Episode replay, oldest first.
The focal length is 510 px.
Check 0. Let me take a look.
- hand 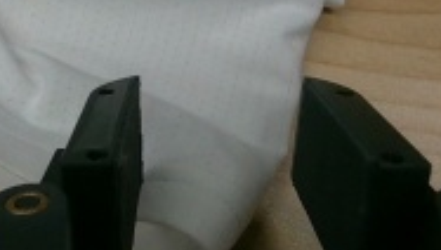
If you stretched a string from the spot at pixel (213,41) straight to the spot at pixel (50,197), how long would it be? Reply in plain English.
7.1 centimeters or so.
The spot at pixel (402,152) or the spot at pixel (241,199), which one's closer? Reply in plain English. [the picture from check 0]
The spot at pixel (402,152), by the look of it.
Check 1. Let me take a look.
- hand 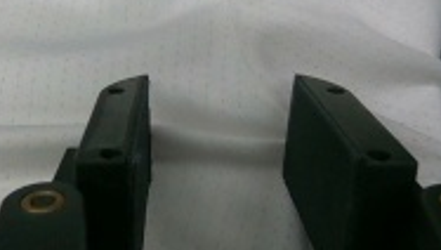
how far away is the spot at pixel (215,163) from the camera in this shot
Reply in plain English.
I'd estimate 11.5 centimeters.
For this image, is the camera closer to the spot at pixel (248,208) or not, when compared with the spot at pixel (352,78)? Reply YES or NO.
YES
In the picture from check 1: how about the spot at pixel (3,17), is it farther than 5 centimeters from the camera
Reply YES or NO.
YES
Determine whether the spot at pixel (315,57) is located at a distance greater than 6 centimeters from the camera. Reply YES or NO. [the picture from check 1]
YES
